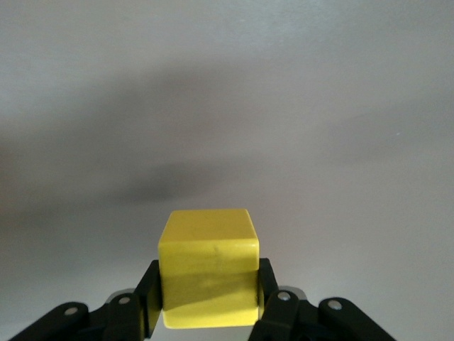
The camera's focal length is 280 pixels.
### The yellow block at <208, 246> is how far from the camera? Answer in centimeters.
13.2 centimeters

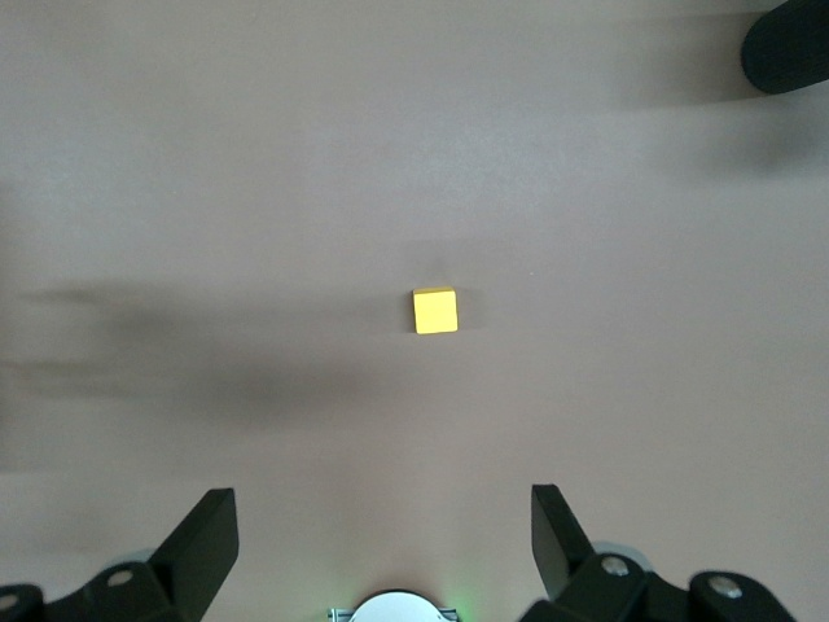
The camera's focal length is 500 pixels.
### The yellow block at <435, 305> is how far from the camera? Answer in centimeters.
60.0 centimeters

